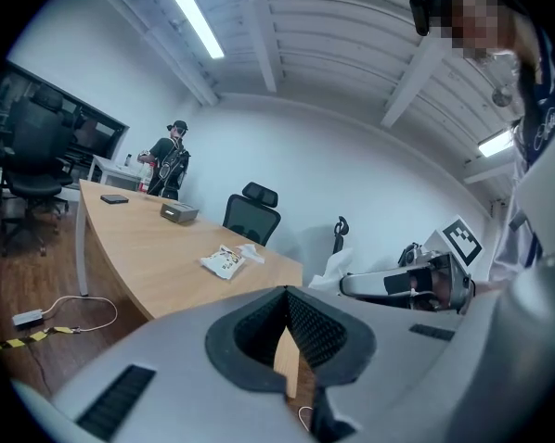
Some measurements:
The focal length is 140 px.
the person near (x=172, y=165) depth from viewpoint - 1.3 m
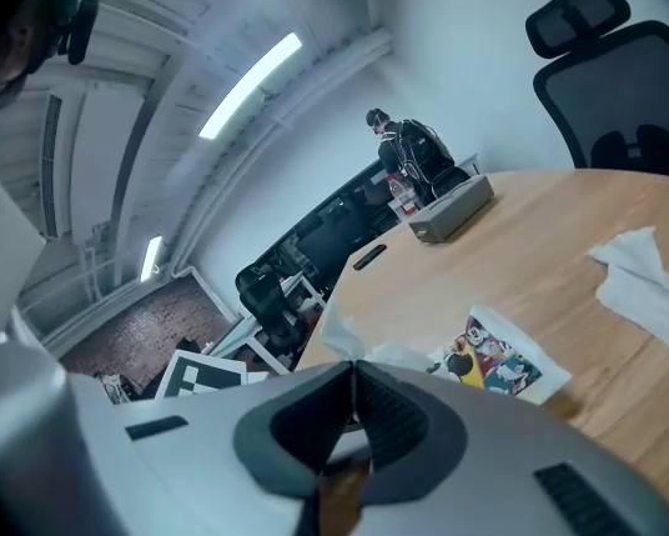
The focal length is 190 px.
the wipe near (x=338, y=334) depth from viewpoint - 0.1 m
